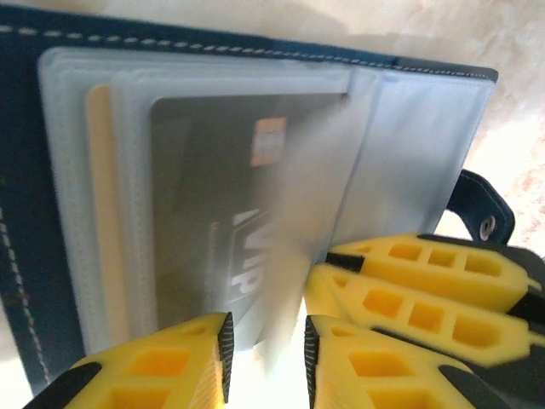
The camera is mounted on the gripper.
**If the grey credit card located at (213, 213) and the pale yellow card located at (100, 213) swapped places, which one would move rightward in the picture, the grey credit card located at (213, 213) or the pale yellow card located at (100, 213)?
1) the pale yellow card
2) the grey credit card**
1

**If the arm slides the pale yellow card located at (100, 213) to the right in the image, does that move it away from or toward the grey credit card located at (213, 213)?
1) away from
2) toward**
2

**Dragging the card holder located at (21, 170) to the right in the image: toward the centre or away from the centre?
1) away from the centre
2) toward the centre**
2

